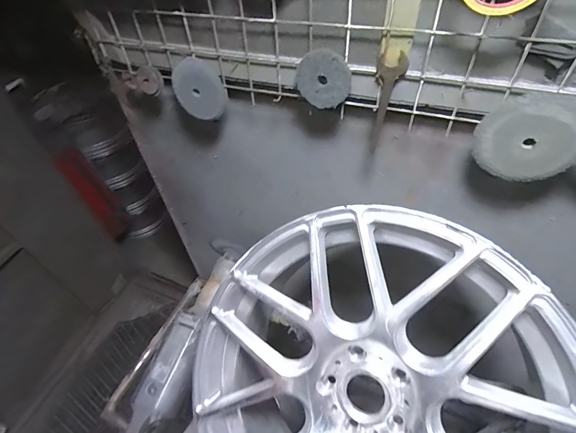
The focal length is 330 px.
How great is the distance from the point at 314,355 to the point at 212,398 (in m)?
0.18

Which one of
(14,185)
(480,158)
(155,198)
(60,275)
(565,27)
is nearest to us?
(565,27)

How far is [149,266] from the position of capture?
1.78 meters

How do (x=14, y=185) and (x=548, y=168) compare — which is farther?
(x=14, y=185)

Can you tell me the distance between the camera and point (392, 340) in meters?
0.43

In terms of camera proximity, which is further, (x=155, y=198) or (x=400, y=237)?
(x=155, y=198)

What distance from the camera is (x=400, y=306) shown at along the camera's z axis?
44.5cm

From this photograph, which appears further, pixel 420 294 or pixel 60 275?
pixel 60 275

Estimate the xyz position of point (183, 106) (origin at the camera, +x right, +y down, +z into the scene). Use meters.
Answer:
(-0.200, -0.211, 0.625)

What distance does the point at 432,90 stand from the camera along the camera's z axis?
1.480 ft

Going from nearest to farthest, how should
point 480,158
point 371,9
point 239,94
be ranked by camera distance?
point 371,9 → point 480,158 → point 239,94

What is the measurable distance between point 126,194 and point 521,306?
1.56 metres

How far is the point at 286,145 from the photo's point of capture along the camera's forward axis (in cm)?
67.4

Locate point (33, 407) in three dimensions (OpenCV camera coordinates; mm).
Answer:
(-953, 712, 1220)

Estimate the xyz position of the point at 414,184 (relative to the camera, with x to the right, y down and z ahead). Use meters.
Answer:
(0.237, -0.061, 0.613)

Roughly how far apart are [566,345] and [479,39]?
36.5 cm

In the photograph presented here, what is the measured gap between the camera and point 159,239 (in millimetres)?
1781

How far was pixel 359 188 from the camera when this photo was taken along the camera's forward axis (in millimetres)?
672

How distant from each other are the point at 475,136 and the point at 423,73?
0.380 feet

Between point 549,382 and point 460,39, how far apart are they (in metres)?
0.42

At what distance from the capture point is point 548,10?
0.35 metres

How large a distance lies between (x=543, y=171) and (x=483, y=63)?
17.3 cm

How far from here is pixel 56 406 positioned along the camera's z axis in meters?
1.16
